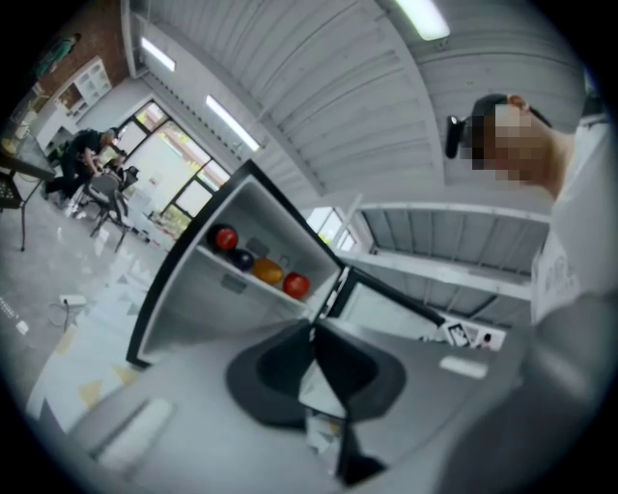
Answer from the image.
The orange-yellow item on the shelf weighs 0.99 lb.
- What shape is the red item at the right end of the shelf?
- It is roughly round.
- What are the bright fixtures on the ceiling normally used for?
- Lighting the room
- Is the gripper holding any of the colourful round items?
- No, they are sitting on a shelf away from the gripper.
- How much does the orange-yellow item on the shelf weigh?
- 0.99 lb
- What's the distance to the open white-walled fridge seen at (193, 314) from the camera position? Roughly is fine.
- 0.36 m
- How far is the spot at (400, 334) from where the picture was taken? Roughly is fine.
- 0.37 m
